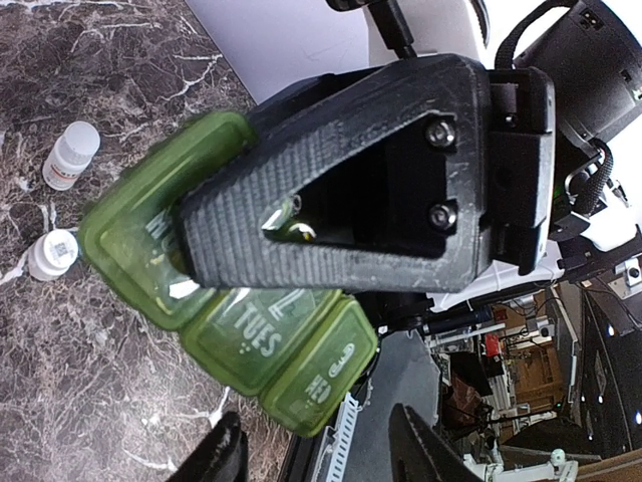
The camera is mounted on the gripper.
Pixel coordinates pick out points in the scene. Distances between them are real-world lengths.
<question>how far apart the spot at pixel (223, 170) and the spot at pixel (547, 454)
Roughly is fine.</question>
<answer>about 283 cm</answer>
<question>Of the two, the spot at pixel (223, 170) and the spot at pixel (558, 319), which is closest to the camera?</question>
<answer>the spot at pixel (223, 170)</answer>
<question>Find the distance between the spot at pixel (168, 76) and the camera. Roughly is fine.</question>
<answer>about 37 cm</answer>
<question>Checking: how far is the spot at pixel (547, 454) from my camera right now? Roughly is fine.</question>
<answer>about 173 cm</answer>
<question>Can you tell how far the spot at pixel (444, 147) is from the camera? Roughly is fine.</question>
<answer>about 8 cm</answer>
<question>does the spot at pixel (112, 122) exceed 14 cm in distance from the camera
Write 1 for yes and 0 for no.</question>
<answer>1</answer>
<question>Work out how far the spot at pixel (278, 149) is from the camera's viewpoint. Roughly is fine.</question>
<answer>about 6 cm</answer>
